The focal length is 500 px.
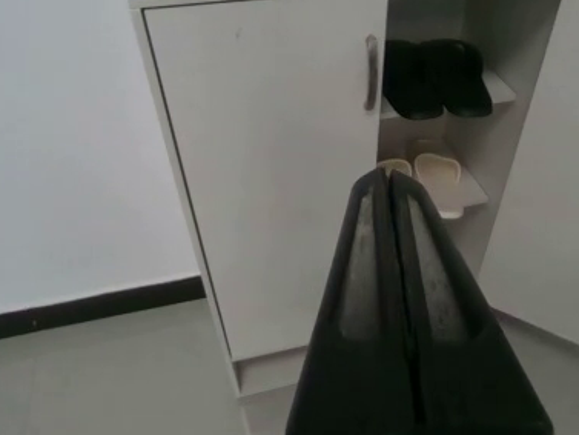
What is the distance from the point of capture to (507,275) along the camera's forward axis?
72.9 cm

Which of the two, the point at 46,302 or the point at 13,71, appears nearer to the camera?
the point at 13,71

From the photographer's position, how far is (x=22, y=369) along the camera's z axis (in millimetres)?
921

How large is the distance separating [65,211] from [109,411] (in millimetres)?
330

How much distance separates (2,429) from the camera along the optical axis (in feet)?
2.797

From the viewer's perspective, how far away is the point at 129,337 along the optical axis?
3.114 feet

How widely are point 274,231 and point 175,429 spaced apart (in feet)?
1.407

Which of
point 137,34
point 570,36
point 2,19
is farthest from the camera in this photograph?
point 2,19

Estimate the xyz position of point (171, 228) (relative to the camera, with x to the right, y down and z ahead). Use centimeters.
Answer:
(-19.5, 1.7, 87.8)

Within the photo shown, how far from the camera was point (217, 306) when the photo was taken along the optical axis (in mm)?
659

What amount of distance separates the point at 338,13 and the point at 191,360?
0.674m

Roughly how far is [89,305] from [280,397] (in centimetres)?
38.3

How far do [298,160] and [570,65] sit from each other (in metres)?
0.308

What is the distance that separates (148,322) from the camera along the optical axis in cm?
97.0

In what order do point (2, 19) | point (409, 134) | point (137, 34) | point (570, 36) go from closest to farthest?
1. point (137, 34)
2. point (570, 36)
3. point (2, 19)
4. point (409, 134)

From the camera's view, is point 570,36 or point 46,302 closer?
point 570,36

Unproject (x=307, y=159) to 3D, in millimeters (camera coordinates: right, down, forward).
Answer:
(21, -62, 532)

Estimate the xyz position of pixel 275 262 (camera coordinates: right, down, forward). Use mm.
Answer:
(-15, 54, 629)

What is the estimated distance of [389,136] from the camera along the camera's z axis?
81.8 cm

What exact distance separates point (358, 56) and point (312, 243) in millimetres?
244

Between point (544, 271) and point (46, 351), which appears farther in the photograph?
point (46, 351)

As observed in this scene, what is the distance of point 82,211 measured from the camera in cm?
82.1

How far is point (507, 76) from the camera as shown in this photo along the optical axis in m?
0.616
